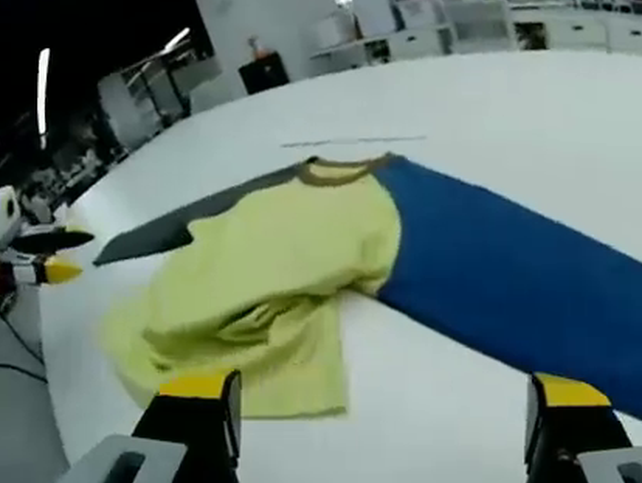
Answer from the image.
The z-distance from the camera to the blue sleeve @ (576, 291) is sixteen centimetres.
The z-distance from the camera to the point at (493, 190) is twenty-seven centimetres.
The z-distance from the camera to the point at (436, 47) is one hundred eighty-eight centimetres.
